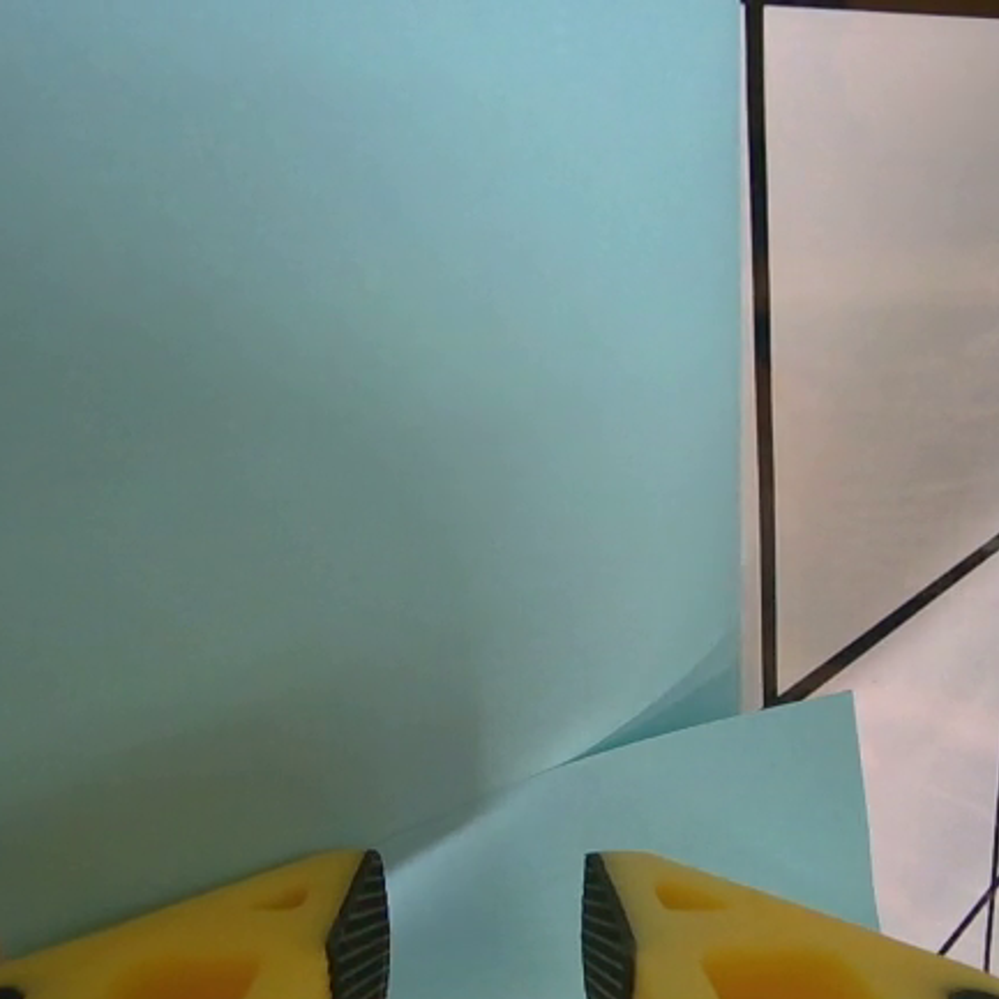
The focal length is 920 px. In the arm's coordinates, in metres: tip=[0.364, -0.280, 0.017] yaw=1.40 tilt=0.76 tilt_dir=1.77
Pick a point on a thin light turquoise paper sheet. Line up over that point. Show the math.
Thin light turquoise paper sheet: at (250, 367)
Going straight down, the gripper lands at: (428, 857)
Gap right in the picture ~ -0.019 m
Gap up in the picture ~ 0.053 m
Picture right, in the arm's axes = (cos(yaw), sin(yaw)) = (cos(1.40), sin(1.40)) = (0.170, 0.985)
Picture up, in the arm's axes = (-sin(yaw), cos(yaw)) = (-0.985, 0.170)
Move = gap right * picture right + gap up * picture up = -0.019 * (0.170, 0.985) + 0.053 * (-0.985, 0.170) = (-0.055, -0.010) m
Target = tip + move = (0.364, -0.280) + (-0.055, -0.010) = (0.309, -0.290) m
Length of the move = sqrt((-0.055)**2 + (-0.010)**2) = 0.056 m
Already lined up (within 0.02 m)? 0.056 >= 0.02, so no
